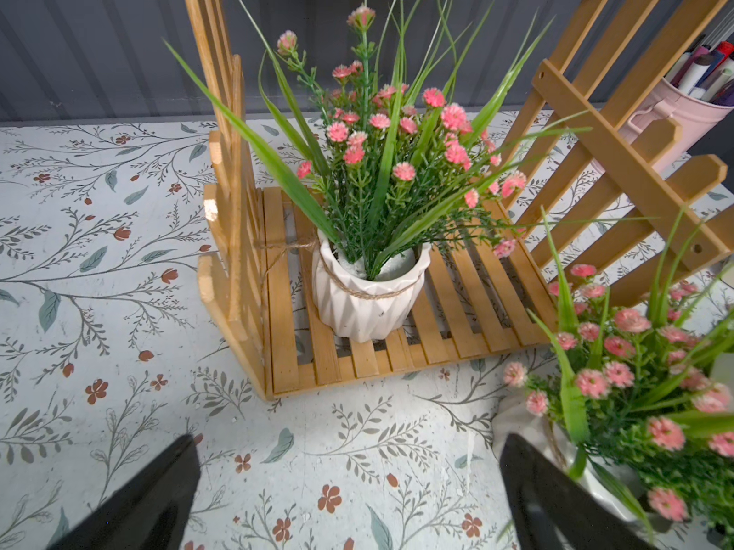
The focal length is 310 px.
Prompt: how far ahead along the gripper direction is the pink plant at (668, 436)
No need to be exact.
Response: 3 centimetres.

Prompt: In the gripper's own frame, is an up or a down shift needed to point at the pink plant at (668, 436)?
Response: Down.

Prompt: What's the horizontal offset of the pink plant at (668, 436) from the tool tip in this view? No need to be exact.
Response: 14 centimetres to the right.

